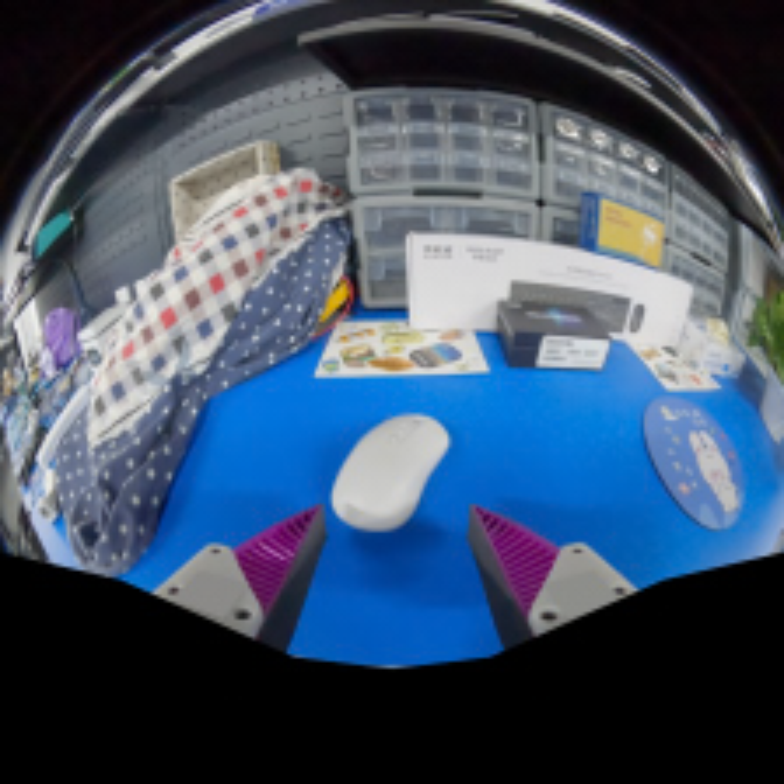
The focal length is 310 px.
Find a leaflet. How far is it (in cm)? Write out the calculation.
Pixel: (397, 351)
Endpoints: (323, 350), (481, 350)
Size in the image = 481 - 323 = 158 px
Physical size ≈ 21.2 cm
Distance from the camera = focal length × physical size / size in the image = 310 × 21.2 / 158 = 41.6 cm
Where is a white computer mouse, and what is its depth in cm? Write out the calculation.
Pixel: (390, 470)
Endpoints: (350, 449), (421, 488)
Size in the image = √((421 - 350)² + (488 - 449)²) = 81 px
Physical size ≈ 6.2 cm
Distance from the camera = focal length × physical size / size in the image = 310 × 6.2 / 81 = 23.7 cm
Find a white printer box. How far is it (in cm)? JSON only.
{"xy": [519, 281], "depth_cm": 37.5}
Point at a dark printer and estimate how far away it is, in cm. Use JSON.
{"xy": [554, 334], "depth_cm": 32.2}
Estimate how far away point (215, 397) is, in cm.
34.3
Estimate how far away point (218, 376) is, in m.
0.339
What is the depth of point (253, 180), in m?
0.362
